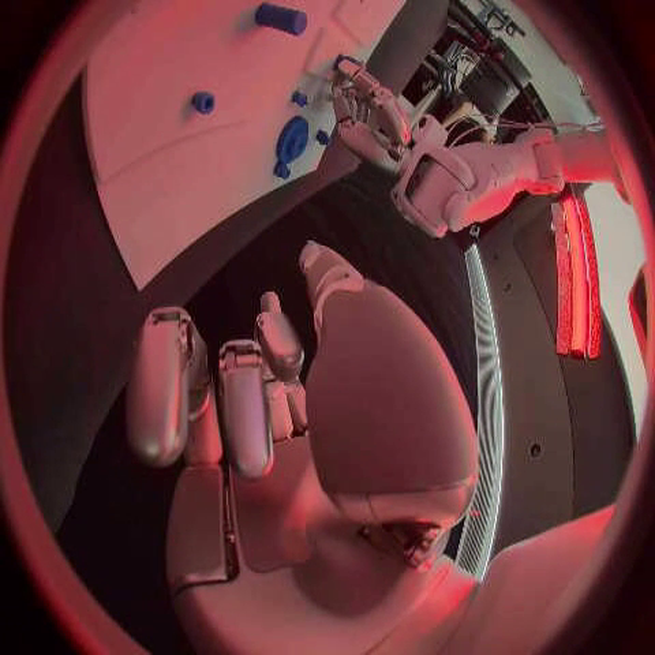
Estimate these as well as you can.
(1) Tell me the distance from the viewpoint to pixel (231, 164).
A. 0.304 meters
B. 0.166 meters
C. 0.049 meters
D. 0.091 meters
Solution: B
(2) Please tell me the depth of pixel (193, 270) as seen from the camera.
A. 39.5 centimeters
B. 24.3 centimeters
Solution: B
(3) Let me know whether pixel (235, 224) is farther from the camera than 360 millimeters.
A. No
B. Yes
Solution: A
